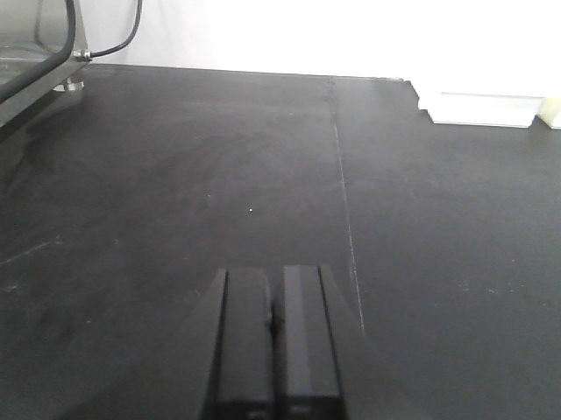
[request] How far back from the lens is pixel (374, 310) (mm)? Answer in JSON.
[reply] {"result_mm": 314}
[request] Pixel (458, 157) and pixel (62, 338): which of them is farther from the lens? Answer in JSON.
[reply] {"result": "pixel (458, 157)"}
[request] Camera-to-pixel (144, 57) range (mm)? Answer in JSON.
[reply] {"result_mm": 800}
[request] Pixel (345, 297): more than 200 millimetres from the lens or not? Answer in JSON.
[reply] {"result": true}
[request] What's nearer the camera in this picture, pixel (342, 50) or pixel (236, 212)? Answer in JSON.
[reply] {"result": "pixel (236, 212)"}
